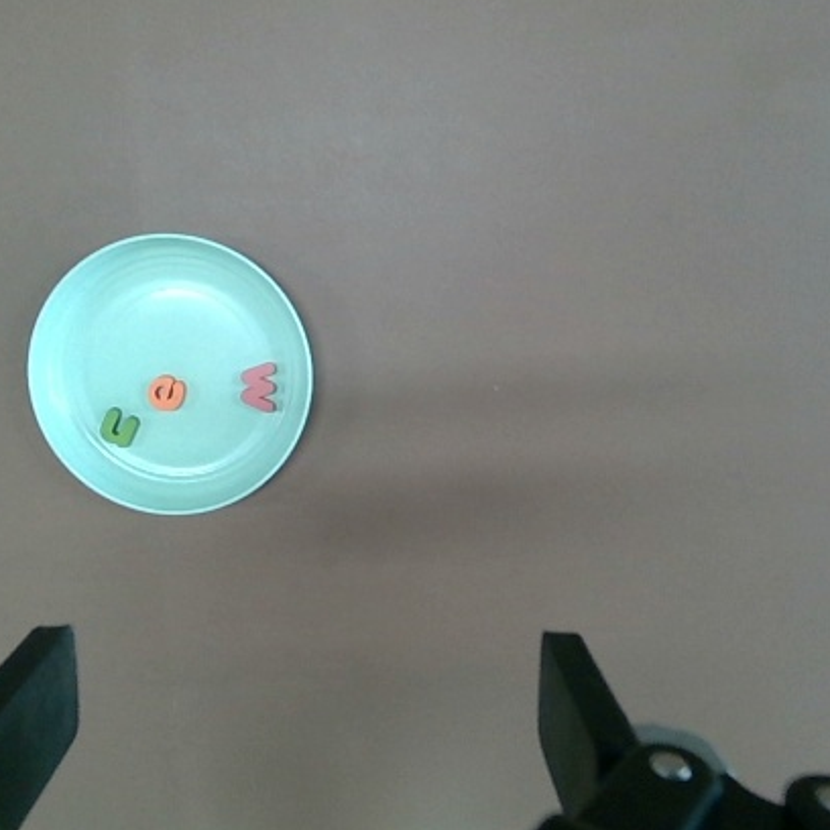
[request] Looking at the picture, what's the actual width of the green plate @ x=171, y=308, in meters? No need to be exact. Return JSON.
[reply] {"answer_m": 0.20}
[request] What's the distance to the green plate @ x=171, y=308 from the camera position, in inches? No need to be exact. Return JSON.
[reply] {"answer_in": 22}
